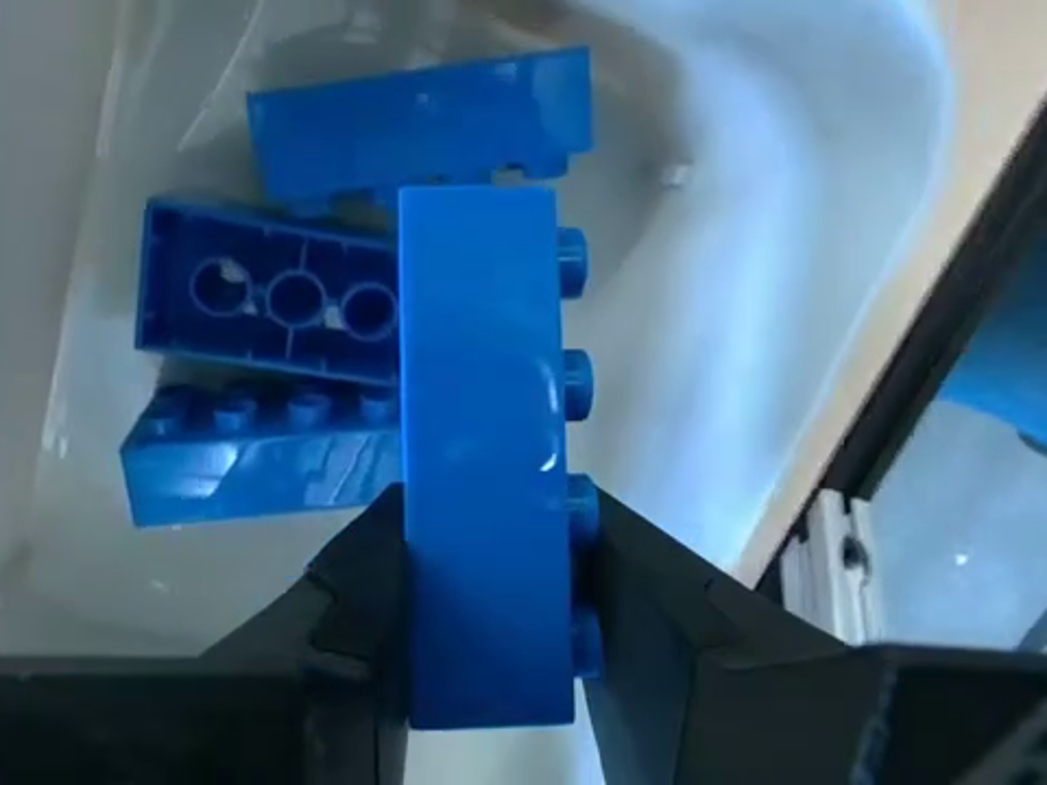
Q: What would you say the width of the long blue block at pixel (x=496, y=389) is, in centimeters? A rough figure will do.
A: 2 cm or so.
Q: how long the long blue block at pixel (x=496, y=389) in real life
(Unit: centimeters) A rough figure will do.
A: close to 6 cm
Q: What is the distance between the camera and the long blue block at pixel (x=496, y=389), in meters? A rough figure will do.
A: Close to 0.08 m.
